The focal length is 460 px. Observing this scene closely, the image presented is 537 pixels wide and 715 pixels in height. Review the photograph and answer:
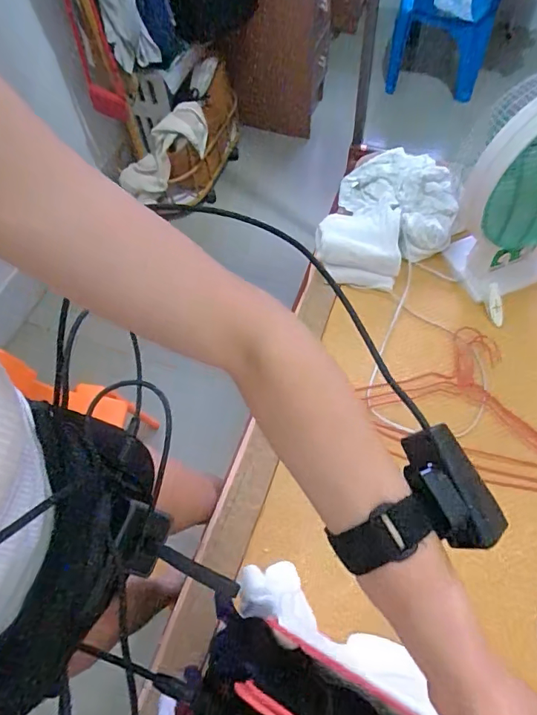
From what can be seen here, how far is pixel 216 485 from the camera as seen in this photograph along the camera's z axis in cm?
78.4

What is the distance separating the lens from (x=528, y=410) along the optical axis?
0.809 metres

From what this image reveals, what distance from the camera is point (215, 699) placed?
469 mm

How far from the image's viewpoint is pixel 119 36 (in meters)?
1.146

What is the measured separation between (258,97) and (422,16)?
2.658ft

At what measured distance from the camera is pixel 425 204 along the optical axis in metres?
0.989

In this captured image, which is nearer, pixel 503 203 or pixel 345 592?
pixel 345 592

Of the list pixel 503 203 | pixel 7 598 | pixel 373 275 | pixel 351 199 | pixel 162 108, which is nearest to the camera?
pixel 7 598

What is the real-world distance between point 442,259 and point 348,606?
2.243 ft

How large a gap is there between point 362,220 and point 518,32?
1844mm

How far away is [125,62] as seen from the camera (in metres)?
1.210

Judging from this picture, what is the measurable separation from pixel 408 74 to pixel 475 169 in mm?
1915

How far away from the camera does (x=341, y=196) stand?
1057 millimetres

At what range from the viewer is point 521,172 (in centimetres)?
69.7

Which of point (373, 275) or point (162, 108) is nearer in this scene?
point (373, 275)

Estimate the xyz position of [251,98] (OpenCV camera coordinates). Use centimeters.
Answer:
(-7.1, -111.5, 191.6)

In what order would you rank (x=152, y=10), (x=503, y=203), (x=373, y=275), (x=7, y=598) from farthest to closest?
(x=152, y=10)
(x=373, y=275)
(x=503, y=203)
(x=7, y=598)

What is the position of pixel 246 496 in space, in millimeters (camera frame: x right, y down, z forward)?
(-33, 218, 757)

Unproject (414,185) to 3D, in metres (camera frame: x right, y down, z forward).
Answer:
(0.328, -0.385, 0.995)

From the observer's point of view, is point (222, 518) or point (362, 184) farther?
point (362, 184)

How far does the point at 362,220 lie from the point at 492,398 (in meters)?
0.437

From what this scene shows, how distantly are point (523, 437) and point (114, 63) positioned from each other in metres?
1.324

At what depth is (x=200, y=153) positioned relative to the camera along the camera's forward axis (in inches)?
57.71
